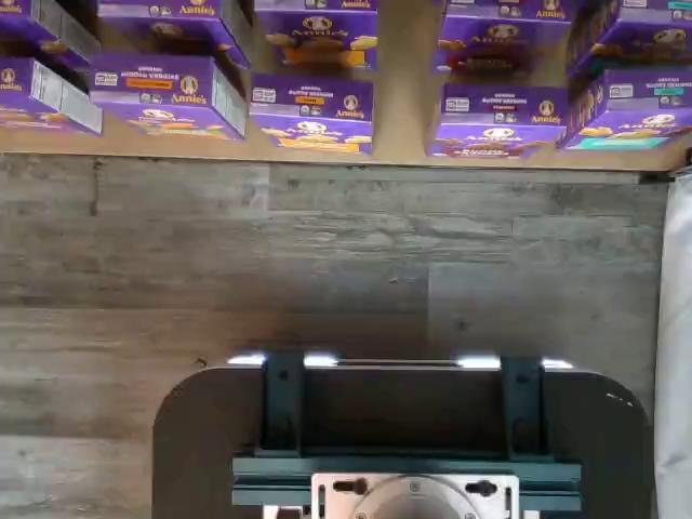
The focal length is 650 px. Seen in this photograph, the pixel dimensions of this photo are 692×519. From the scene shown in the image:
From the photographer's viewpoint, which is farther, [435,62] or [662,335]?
[662,335]

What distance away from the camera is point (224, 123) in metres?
0.824

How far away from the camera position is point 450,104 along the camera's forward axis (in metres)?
0.724

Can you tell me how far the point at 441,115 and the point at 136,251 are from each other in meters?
0.540

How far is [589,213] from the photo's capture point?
0.992 metres

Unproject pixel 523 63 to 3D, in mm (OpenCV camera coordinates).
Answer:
(221, -273, 861)

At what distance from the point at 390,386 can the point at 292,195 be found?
43.4 cm

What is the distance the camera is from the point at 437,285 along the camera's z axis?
1.000 metres

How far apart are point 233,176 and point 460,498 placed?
614 millimetres

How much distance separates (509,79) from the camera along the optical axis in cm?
90.7

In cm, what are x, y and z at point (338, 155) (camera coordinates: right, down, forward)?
(-2.3, -16.6, 92.9)

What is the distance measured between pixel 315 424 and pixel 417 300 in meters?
0.381

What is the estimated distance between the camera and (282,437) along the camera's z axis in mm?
632

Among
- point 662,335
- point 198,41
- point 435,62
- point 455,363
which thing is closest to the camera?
point 455,363

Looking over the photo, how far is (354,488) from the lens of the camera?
23.48 inches

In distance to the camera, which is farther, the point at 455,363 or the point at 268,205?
the point at 268,205

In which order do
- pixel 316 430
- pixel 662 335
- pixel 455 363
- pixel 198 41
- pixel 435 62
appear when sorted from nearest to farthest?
1. pixel 316 430
2. pixel 455 363
3. pixel 198 41
4. pixel 435 62
5. pixel 662 335

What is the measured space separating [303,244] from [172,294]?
217 millimetres

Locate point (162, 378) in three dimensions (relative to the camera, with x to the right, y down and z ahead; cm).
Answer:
(-29.8, 16.7, 101.3)

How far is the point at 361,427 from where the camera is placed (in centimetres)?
66.2

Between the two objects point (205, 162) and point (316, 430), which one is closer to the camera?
point (316, 430)

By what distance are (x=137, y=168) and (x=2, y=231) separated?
23.3cm

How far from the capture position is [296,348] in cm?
100.8
